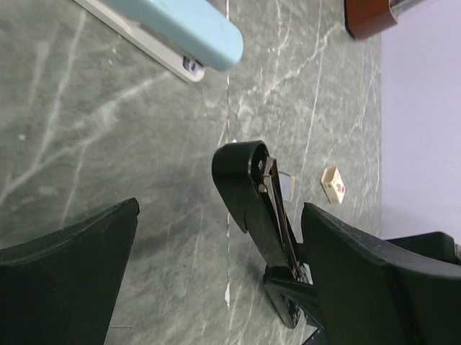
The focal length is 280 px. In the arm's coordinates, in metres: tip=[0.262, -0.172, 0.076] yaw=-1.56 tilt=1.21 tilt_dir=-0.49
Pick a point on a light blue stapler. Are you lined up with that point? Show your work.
Light blue stapler: at (184, 34)
Going straight down, the gripper lands at: (146, 204)
Error right in the picture ≈ -0.009 m, ignoring height (the point only appears right of the landing spot because of the viewpoint)
Error up in the picture ≈ 0.100 m
Picture right, in the arm's axes = (cos(yaw), sin(yaw)) = (cos(-1.56), sin(-1.56)) = (0.011, -1.000)
Picture up, in the arm's axes = (-sin(yaw), cos(yaw)) = (1.000, 0.011)
Move = error right × picture right + error up × picture up = -0.009 × (0.011, -1.000) + 0.100 × (1.000, 0.011) = (0.100, 0.010) m
Target = tip + move = (0.262, -0.172) + (0.100, 0.010) = (0.362, -0.162) m
Distance to move = √(0.100² + 0.010²) = 0.100 m
Lined up (within 0.02 m)? 0.100 ≥ 0.02, so no
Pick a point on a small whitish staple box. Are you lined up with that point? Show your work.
Small whitish staple box: at (332, 181)
Going straight down, the gripper lands at: (146, 204)
Error right in the picture ≈ 0.295 m
Error up in the picture ≈ 0.030 m
Picture right, in the arm's axes = (cos(yaw), sin(yaw)) = (cos(-1.56), sin(-1.56)) = (0.011, -1.000)
Picture up, in the arm's axes = (-sin(yaw), cos(yaw)) = (1.000, 0.011)
Move = error right × picture right + error up × picture up = 0.295 × (0.011, -1.000) + 0.030 × (1.000, 0.011) = (0.033, -0.295) m
Target = tip + move = (0.262, -0.172) + (0.033, -0.295) = (0.295, -0.467) m
Distance to move = √(0.033² + (-0.295)²) = 0.297 m
Lined up (within 0.02 m)? 0.297 ≥ 0.02, so no
